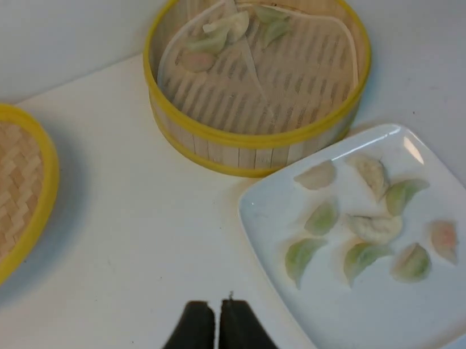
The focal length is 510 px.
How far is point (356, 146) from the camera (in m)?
0.574
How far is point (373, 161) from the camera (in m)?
0.552
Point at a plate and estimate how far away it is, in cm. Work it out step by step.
Position in the image: (407, 323)
Edge pixels: (320, 151), (445, 344)
Span in the image = sqrt((445 - 320)**2 + (344 - 151)**2) = 230 px
Physical span ~ 22.9 cm
Distance = focal length * physical span / span in the image = 510 * 22.9 / 230 = 50.8 cm
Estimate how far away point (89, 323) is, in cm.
50.9
